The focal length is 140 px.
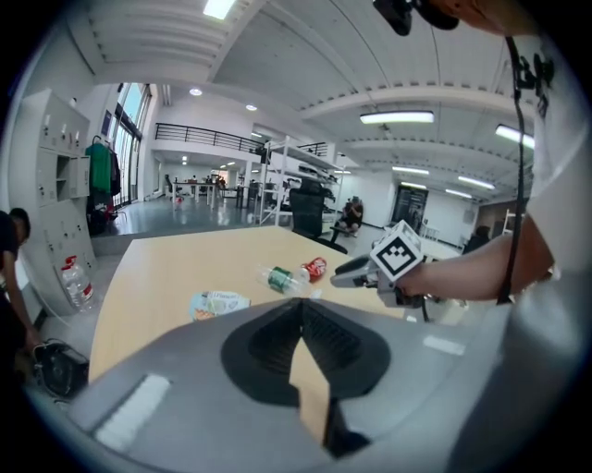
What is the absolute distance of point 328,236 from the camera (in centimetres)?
358.2

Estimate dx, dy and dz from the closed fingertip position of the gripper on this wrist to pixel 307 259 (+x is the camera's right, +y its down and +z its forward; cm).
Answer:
(4.9, 8.1, 57.3)

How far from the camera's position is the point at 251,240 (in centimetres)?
80.9

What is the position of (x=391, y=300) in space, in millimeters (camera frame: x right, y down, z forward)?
(207, 148, 248)

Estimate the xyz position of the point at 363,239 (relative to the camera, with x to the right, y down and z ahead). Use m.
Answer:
(1.966, 0.213, 3.780)

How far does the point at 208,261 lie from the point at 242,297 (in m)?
0.313

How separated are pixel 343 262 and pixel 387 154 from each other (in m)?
4.795

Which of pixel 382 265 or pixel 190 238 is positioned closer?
pixel 382 265

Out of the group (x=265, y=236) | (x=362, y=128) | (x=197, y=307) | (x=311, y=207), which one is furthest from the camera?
(x=362, y=128)

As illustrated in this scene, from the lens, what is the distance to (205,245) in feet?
2.138

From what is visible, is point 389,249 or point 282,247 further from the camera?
point 282,247

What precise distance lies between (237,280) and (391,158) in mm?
5518

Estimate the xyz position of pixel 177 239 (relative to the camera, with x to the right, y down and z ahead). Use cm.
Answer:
(-66.4, 4.1, 63.7)

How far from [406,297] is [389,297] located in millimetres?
41

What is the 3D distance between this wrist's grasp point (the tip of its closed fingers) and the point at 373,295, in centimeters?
47.2

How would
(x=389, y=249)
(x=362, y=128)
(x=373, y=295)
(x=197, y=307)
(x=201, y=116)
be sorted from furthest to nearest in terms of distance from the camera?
(x=201, y=116)
(x=362, y=128)
(x=373, y=295)
(x=197, y=307)
(x=389, y=249)

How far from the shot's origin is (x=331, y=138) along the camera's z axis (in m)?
3.240

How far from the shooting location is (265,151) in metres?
2.400

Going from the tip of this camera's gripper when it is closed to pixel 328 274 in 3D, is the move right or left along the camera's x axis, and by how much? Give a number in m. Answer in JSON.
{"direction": "right", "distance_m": 0.130}

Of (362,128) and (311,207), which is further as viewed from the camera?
(362,128)

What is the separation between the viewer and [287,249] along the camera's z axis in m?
0.765

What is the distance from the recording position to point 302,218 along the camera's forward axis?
1.516 metres

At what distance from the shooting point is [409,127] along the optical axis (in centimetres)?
191.5

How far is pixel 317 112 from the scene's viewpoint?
6.933 feet

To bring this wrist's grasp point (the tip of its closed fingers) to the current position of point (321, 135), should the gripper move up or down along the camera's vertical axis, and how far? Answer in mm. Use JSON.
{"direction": "up", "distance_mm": 2488}

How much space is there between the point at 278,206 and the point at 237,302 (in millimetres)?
2127

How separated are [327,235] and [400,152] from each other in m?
3.342
